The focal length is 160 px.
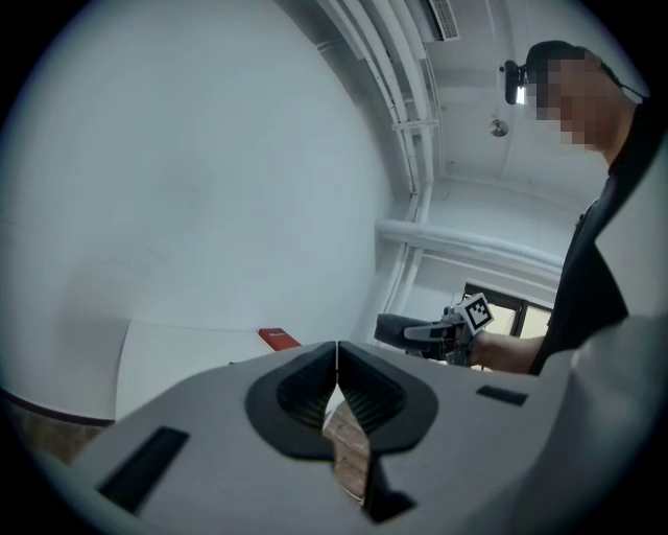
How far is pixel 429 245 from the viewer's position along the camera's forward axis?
5.046 feet

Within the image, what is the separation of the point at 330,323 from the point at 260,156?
4.522 ft

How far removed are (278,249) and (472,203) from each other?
86.51 inches

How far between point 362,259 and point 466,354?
4.726 feet

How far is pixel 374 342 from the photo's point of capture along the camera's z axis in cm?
164.2

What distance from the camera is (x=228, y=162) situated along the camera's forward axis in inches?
20.24

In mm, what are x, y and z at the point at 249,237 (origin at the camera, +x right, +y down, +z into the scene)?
(-413, -137, 701)

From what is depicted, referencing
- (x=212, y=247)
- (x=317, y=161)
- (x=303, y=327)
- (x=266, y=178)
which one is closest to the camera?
(x=212, y=247)

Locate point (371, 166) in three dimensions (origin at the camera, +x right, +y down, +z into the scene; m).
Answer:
(0.349, -0.975, 1.372)

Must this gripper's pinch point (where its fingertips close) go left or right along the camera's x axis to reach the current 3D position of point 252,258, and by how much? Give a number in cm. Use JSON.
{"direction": "left", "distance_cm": 42.7}

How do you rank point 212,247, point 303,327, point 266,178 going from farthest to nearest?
point 303,327, point 266,178, point 212,247

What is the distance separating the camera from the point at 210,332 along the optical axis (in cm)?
59.6

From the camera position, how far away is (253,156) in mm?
589

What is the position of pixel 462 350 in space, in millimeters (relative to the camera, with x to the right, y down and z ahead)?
(252, 168, 238)

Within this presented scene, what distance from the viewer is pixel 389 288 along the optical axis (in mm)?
1715

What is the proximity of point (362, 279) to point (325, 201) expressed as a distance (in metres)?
1.012

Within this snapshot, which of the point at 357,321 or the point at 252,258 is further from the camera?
the point at 357,321

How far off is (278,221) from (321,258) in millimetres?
447

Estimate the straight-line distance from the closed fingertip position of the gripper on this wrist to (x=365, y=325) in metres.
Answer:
1.914

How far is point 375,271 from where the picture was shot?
6.494 ft

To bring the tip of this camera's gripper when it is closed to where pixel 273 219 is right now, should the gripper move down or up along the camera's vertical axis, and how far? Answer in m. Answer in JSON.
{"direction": "up", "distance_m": 0.296}

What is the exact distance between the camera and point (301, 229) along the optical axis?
93.7 centimetres

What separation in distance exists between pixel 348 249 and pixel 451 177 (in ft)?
5.833

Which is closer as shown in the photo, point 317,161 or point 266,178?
point 266,178

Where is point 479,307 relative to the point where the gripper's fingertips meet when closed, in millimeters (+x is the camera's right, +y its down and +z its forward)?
(278, 29, 131)

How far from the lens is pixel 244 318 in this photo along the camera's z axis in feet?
2.501

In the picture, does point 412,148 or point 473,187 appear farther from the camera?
point 473,187
